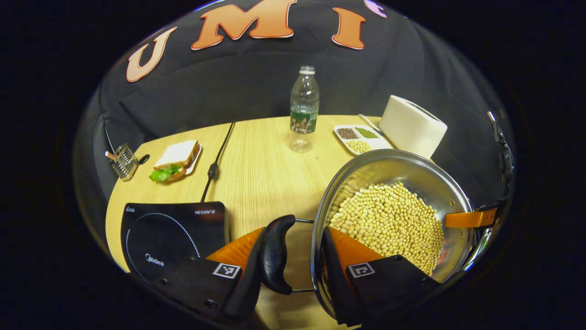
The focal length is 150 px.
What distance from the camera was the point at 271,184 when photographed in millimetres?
260

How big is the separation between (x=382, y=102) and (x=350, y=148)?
406 mm

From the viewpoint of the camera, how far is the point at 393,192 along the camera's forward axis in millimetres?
200

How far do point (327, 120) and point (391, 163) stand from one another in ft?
1.104

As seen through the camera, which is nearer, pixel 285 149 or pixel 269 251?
pixel 269 251

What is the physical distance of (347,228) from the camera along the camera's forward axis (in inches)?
6.38

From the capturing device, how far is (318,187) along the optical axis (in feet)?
0.847

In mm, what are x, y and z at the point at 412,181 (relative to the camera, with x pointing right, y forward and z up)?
(213, 193, -30)

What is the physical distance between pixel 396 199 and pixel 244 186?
0.269m

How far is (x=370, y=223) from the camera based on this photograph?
0.167 metres

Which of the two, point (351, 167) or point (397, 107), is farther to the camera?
point (397, 107)

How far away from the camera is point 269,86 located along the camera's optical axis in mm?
401

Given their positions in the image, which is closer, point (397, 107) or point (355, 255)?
point (355, 255)

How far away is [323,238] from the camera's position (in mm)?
116

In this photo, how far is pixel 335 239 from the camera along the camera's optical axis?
110 mm

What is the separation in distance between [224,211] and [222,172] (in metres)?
0.131

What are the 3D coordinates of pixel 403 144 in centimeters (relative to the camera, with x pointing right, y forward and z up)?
(31.2, 31.8, 7.0)

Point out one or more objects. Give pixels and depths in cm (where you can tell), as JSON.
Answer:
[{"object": "black induction cooktop", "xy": [174, 229]}, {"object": "black handle", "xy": [274, 256], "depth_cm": 9.2}, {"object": "water bottle", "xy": [303, 110]}, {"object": "steel pot", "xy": [403, 160], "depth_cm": 17.9}, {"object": "plate", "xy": [194, 162], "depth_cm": 28.4}, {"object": "white appliance", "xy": [412, 126], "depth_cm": 27.2}]
